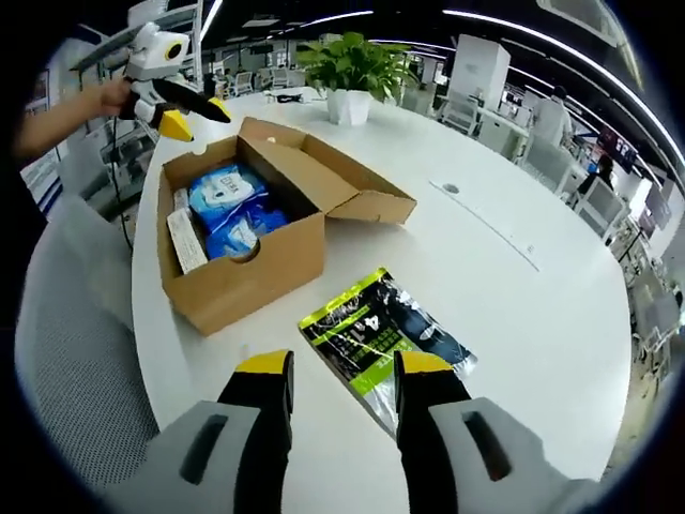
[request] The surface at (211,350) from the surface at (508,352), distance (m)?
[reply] ~0.341 m
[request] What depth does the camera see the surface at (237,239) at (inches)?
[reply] ~9.0 in
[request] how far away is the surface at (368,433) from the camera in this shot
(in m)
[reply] ~0.154 m
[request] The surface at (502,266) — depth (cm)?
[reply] ~29.8 cm
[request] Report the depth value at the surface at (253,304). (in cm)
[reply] ~21.6 cm
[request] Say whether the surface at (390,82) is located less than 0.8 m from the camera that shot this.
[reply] yes
